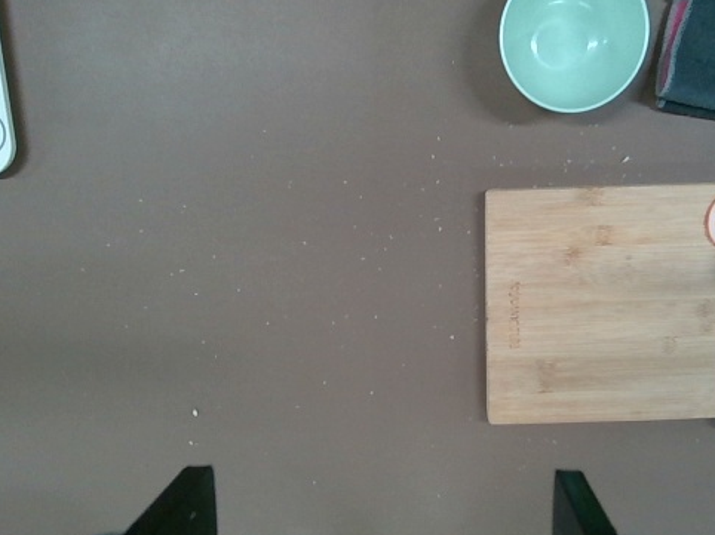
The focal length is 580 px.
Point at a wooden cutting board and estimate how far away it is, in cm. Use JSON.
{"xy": [607, 276], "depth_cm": 54.7}
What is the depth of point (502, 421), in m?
0.587
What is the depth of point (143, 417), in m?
0.607
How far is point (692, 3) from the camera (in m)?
0.486
